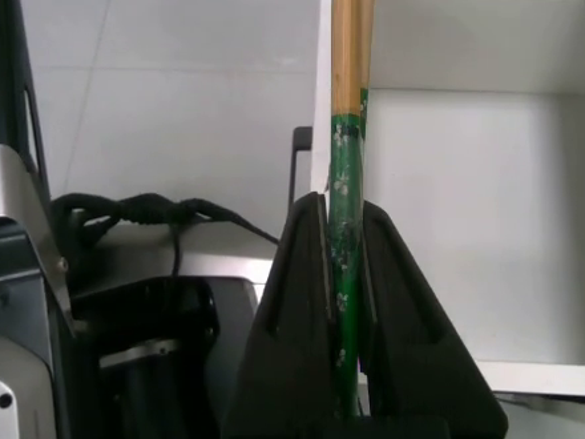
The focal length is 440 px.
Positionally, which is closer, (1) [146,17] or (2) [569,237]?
(2) [569,237]

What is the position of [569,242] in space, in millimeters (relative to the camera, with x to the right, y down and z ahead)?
(270, 23, 410)

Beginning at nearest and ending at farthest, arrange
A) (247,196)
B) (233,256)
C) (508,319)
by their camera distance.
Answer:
(508,319)
(233,256)
(247,196)

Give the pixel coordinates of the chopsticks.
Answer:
(350, 64)

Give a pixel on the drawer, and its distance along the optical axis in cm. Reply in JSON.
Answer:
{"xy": [481, 250], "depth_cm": 41.5}

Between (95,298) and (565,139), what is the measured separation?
0.607 metres

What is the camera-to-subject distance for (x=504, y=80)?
0.446 meters

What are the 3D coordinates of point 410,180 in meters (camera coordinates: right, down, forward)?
(0.122, -0.040, 0.444)

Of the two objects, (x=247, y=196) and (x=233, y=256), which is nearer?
(x=233, y=256)

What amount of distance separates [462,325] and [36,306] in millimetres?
345

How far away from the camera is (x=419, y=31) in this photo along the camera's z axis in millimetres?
400

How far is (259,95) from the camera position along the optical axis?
89.4cm

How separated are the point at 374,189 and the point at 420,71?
134 millimetres

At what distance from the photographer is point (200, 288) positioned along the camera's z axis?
598 mm

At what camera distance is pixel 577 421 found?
0.939 feet

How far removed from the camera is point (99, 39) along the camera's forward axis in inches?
39.10

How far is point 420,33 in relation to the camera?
40.3 cm

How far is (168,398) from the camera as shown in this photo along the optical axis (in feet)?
1.880

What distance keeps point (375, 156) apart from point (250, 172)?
42.4cm
